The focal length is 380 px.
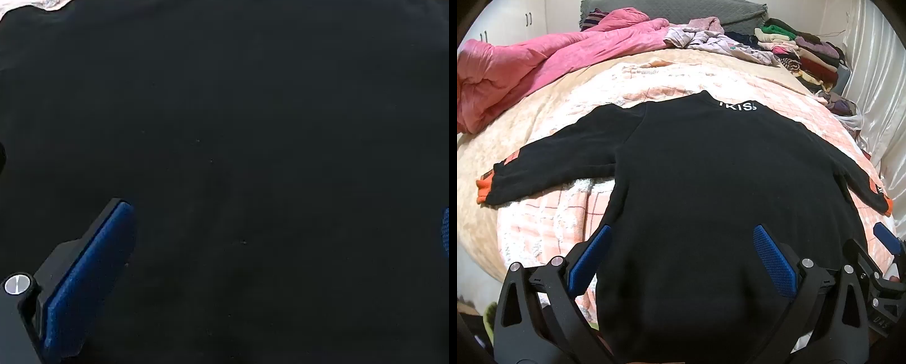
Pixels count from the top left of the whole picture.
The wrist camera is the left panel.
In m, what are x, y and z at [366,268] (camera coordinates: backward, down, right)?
(-0.174, 0.045, 0.067)

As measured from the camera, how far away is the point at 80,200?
225mm

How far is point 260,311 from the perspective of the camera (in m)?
0.17

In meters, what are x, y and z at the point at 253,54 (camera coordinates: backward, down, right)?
(-0.273, -0.096, 0.021)

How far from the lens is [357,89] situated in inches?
9.34

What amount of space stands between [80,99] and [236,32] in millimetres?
137

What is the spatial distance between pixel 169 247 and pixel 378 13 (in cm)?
24.5

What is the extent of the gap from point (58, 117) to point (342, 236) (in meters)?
0.22

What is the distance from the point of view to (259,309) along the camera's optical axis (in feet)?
0.57

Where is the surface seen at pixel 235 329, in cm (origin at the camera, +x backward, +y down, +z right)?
(-17.2, 7.1, 0.3)

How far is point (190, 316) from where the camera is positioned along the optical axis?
0.587 feet

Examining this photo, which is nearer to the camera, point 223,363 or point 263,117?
point 223,363

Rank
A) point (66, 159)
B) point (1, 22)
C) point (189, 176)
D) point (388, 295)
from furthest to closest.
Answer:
point (1, 22)
point (66, 159)
point (189, 176)
point (388, 295)

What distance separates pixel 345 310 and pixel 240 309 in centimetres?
4.9

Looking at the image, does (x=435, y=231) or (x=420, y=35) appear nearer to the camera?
(x=435, y=231)

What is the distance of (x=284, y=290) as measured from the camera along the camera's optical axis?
17.7 centimetres

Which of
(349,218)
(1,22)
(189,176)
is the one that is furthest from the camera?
(1,22)

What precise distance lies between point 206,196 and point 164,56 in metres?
0.14

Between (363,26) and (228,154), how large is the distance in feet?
0.52

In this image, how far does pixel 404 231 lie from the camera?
0.18m

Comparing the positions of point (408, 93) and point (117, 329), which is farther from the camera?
point (408, 93)

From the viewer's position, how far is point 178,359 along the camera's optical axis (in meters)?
0.17

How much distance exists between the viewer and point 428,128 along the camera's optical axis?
20.9cm
